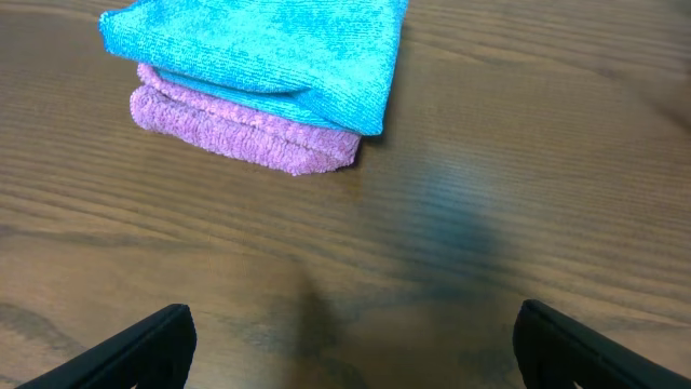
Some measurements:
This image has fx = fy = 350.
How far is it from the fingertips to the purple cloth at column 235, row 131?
15.6 centimetres.
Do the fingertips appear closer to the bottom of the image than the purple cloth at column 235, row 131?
Yes.
